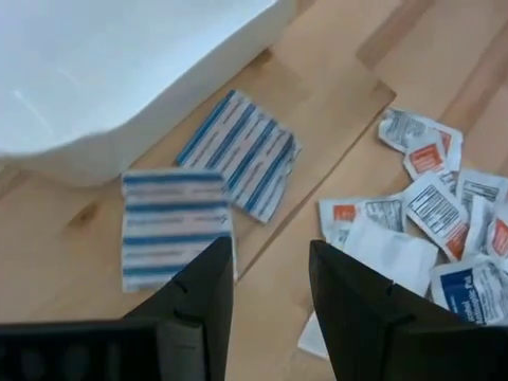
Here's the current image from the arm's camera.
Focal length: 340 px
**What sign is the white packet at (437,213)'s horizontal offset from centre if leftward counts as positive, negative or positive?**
negative

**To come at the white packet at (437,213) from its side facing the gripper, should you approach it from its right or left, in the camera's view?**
left

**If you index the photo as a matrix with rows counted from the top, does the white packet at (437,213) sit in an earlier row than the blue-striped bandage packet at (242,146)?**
no

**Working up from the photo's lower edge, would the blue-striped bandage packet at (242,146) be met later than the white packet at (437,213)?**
yes

